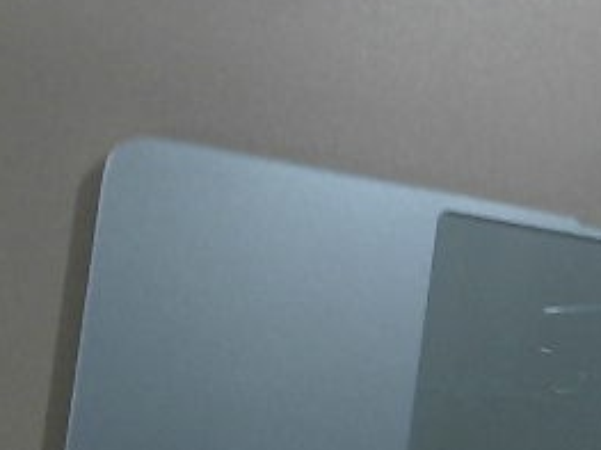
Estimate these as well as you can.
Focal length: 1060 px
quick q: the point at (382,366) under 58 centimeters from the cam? yep
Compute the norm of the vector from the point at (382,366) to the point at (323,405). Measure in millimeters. ~19 millimeters
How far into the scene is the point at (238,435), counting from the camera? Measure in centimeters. ~25.9 centimeters
